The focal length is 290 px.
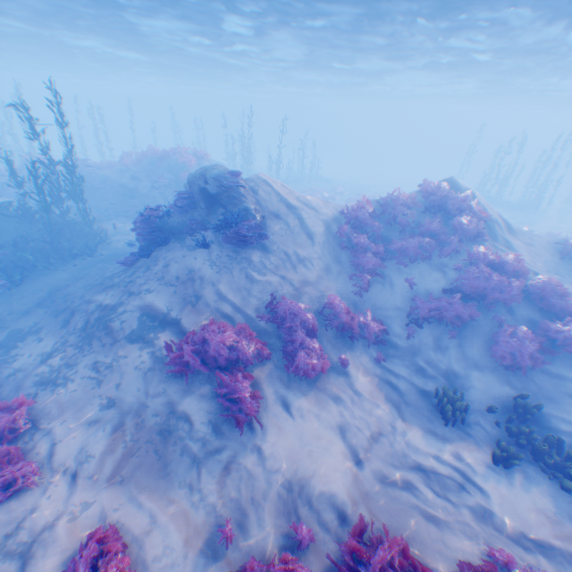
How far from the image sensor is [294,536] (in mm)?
5305

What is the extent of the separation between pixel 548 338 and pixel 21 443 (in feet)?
49.8

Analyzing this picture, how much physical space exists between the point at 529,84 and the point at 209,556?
49.7 meters

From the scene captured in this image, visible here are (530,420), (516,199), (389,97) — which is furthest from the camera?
(389,97)

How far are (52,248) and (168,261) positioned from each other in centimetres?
813

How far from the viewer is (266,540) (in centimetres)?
533

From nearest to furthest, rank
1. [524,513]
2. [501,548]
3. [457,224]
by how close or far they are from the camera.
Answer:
[501,548]
[524,513]
[457,224]

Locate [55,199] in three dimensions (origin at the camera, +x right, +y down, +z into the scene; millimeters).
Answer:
(-12498, -4684, 15531)

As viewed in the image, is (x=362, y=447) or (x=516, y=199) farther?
(x=516, y=199)

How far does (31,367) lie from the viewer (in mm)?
8664

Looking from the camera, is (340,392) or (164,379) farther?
(340,392)

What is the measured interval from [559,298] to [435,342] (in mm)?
4604

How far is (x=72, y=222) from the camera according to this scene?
1554 centimetres

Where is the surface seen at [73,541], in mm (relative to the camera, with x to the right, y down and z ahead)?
(-3682, 4426, 4961)

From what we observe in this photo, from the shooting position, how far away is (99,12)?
1989 cm

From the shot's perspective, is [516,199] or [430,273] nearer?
[430,273]

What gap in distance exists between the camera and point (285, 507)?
5.82 metres

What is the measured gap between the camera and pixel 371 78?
117 ft

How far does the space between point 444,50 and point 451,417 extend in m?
28.2

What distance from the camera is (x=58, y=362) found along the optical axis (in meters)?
8.52

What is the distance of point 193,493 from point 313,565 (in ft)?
8.46

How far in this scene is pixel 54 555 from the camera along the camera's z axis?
4.72 meters

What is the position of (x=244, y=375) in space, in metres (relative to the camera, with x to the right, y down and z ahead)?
(-1.09, 2.36, 7.53)
